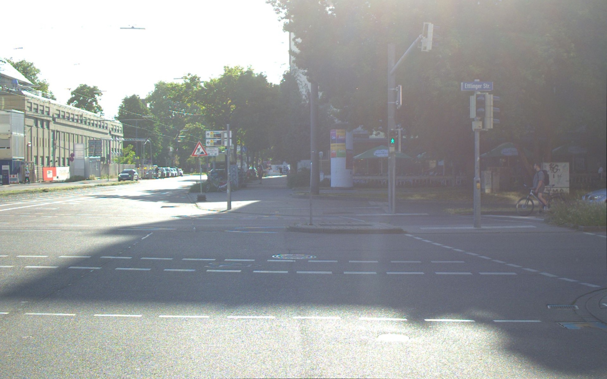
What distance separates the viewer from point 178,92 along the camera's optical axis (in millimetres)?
78646

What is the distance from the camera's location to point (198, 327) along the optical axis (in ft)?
35.3

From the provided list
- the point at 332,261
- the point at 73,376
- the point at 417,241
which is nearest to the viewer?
the point at 73,376

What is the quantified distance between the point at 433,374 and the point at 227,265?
9163mm

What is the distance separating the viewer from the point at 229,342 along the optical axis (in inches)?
388

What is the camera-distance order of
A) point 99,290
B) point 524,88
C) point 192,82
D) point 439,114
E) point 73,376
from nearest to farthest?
point 73,376 < point 99,290 < point 524,88 < point 439,114 < point 192,82

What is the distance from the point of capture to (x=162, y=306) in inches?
489

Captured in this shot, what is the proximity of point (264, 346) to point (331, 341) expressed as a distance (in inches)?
31.1

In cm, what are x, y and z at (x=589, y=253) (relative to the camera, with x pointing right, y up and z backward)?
(523, -122, -1967)

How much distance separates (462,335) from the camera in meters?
10.6

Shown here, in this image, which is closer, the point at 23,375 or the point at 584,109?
the point at 23,375

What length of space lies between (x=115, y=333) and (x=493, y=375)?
147 inches

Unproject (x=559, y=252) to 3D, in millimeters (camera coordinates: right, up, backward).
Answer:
(4709, -1215, -19752)

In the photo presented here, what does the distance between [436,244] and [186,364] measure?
13.3 meters

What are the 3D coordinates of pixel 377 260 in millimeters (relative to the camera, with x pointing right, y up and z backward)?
(1302, -1271, -18434)

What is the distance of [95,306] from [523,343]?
4899 millimetres

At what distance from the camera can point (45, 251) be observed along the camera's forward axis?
19268mm

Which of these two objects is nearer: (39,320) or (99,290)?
(39,320)

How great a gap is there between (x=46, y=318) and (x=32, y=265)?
578 centimetres

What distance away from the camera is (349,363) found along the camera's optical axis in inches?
349

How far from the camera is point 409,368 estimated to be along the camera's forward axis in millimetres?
8787

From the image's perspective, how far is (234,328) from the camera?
35.2 feet

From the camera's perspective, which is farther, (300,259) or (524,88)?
(524,88)
